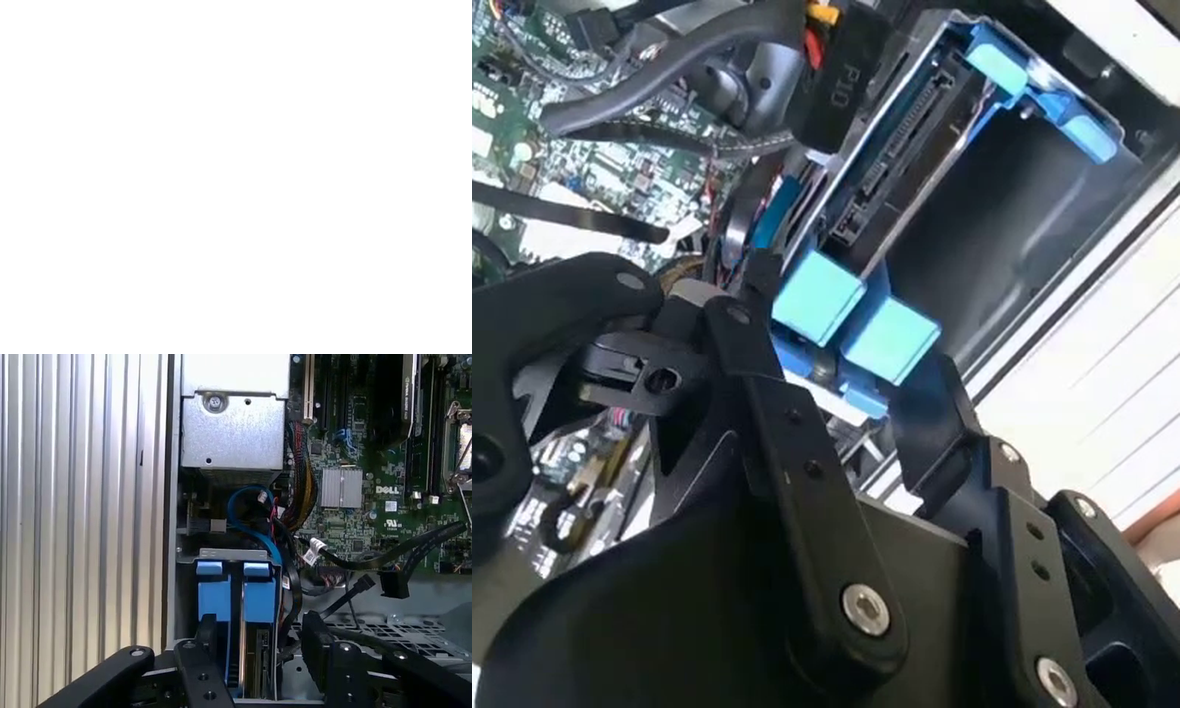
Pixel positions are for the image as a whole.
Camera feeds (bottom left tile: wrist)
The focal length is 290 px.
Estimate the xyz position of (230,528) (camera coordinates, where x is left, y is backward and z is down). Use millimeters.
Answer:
(5, -250, -5)

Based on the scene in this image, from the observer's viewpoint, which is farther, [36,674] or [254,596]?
[36,674]

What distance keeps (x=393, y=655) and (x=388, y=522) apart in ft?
0.833

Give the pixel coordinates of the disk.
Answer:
(259, 597)

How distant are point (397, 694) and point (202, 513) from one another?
165mm

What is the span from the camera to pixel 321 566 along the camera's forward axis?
32.2 centimetres

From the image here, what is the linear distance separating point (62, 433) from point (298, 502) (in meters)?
0.287

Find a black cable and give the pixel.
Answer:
(426, 549)

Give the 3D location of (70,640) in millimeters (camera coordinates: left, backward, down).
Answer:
(200, -348, 128)

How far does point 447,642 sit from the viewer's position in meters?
0.282

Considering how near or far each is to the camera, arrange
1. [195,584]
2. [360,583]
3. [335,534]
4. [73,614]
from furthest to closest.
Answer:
[73,614] → [335,534] → [360,583] → [195,584]

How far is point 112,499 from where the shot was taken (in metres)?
0.344

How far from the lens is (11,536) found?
342mm

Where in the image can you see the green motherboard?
(354, 465)

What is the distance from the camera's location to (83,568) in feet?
1.129

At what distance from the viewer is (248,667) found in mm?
198

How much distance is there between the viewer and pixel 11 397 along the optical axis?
1.109 feet

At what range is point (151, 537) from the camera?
13.65 inches

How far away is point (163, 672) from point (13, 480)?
356 millimetres

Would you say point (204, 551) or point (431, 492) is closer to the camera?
point (204, 551)

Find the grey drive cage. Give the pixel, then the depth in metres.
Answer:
(232, 553), 0.189 metres

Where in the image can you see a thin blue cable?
[232,507]
